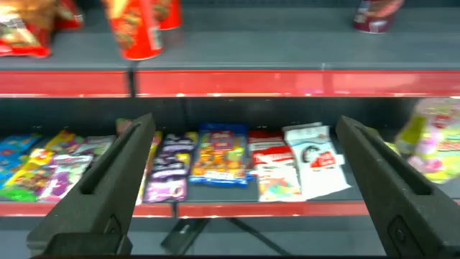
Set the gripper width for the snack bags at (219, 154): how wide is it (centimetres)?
16.0 cm

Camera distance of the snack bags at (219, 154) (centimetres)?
72.7 cm

